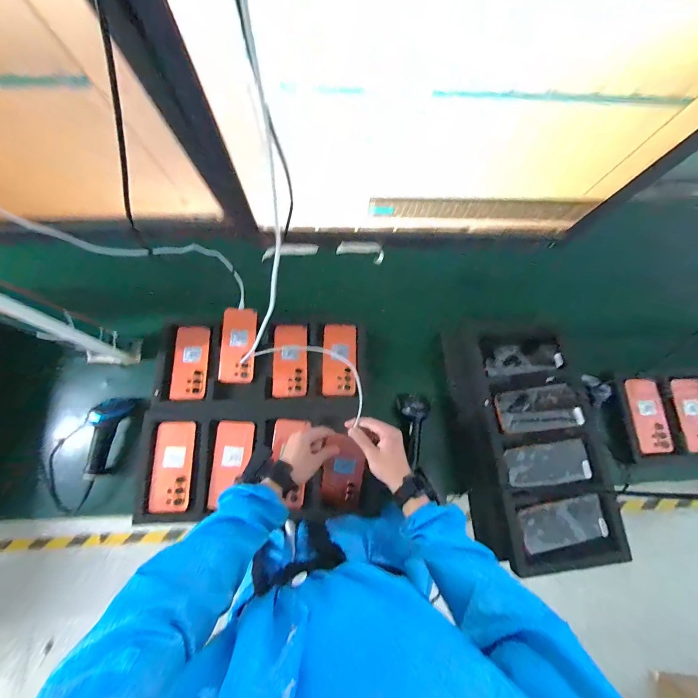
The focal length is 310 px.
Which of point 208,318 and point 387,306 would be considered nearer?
point 387,306

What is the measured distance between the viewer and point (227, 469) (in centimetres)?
66.6

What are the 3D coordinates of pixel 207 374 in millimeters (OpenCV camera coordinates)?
(-341, 62, 749)

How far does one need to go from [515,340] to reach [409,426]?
0.304 metres

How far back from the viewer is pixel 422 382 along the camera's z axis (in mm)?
730

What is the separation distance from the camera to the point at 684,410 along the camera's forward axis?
0.809 m

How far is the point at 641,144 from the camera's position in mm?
238

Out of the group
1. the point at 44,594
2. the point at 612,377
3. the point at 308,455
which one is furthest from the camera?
the point at 44,594

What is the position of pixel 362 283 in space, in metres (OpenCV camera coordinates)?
(0.033, -0.164, 0.779)

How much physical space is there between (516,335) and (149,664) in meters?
0.752

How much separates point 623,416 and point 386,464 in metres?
0.659

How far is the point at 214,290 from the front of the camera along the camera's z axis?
87.1 cm

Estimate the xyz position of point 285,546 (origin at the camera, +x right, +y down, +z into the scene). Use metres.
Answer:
(-0.111, 0.346, 0.545)

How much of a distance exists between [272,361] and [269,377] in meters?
0.039

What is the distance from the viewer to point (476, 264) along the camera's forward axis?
2.239 feet

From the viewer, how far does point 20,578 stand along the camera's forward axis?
1.562 m

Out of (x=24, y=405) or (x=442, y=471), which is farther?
(x=24, y=405)

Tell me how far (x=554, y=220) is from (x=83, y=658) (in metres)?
0.630

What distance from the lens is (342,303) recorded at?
0.787 metres

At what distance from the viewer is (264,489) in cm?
48.2

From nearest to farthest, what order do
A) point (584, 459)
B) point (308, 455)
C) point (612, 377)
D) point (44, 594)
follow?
point (308, 455)
point (584, 459)
point (612, 377)
point (44, 594)

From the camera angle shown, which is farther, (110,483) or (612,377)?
(612,377)

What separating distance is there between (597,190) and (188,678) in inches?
22.67
